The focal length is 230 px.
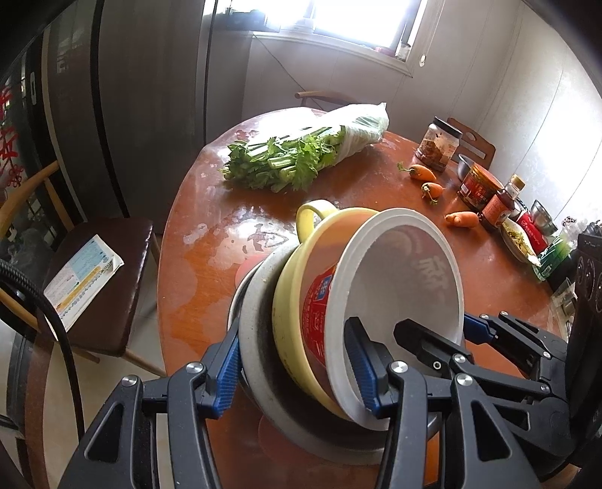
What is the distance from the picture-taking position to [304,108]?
0.583 meters

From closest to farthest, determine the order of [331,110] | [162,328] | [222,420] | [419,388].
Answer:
[419,388] < [222,420] < [162,328] < [331,110]

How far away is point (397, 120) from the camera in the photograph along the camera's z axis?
1.139m

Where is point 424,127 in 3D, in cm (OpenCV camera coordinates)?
(81.4, -87.5, 113.7)

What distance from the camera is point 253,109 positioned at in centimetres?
112.2

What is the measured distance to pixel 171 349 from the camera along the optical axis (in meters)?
0.154

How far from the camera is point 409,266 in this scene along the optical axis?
5.22 inches

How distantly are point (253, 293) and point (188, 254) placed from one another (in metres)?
0.136

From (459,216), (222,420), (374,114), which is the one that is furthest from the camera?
(374,114)

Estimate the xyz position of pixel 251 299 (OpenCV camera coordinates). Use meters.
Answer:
(-0.022, 0.017, 0.106)

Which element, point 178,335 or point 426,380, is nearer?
point 426,380

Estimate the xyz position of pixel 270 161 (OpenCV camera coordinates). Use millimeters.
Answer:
(-33, -118, 249)

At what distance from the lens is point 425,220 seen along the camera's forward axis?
0.361ft

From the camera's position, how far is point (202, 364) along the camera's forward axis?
0.078 metres

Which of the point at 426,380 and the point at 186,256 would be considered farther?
the point at 186,256

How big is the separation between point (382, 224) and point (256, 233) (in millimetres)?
169

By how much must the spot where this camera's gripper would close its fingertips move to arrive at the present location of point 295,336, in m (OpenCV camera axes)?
(-0.001, -0.007, -0.046)

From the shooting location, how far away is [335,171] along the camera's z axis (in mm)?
360

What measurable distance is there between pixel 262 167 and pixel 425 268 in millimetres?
221

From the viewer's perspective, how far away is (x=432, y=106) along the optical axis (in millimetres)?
1014

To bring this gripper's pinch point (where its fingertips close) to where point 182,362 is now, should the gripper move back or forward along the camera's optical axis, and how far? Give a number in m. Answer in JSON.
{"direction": "forward", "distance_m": 0.019}

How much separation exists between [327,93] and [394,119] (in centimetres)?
44.8

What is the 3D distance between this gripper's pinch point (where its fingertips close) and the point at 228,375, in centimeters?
5.7

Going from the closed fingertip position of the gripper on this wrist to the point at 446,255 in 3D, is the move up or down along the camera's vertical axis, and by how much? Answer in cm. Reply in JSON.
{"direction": "up", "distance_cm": 3.9}

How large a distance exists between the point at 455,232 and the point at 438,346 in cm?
33.1

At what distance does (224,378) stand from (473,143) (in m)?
1.595

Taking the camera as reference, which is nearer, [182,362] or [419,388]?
[419,388]
